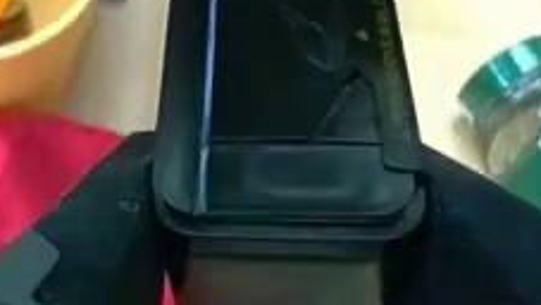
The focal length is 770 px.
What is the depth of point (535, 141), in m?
0.277
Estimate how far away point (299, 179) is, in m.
0.088
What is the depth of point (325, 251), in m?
0.088
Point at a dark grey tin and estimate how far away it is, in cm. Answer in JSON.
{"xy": [282, 67], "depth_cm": 9.7}
